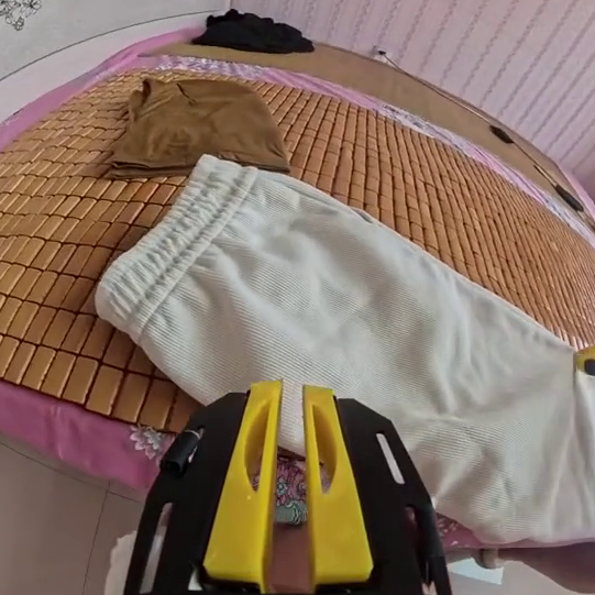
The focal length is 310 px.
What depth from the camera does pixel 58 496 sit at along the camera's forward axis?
0.506 metres

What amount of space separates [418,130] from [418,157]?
0.769ft

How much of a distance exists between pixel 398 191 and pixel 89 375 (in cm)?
52.0

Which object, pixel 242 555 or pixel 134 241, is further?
pixel 134 241

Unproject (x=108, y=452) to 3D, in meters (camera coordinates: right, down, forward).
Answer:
(-0.162, 0.120, 0.207)

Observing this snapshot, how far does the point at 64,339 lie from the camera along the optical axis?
0.239 meters

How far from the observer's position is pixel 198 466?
0.072m

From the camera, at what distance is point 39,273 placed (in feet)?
0.902

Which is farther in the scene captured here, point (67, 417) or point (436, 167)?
point (436, 167)

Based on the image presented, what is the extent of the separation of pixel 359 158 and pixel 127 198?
1.297 feet

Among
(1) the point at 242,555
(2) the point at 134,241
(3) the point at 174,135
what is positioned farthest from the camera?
(3) the point at 174,135

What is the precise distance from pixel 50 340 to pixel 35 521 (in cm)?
66.7

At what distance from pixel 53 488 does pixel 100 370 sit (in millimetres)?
643

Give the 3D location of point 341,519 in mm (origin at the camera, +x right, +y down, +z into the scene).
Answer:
(11, 51, 58)

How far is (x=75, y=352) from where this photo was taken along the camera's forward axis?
0.233 meters

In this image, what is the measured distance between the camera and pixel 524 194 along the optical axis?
81.9 centimetres

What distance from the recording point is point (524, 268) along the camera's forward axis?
0.530m

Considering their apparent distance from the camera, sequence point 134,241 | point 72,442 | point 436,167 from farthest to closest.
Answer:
point 436,167, point 134,241, point 72,442

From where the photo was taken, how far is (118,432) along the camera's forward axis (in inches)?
8.22

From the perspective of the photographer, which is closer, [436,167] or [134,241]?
[134,241]

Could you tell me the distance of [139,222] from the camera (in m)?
0.339

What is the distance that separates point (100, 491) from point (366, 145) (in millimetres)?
977

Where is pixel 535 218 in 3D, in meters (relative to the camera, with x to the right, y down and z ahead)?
(0.656, -0.267, 0.727)
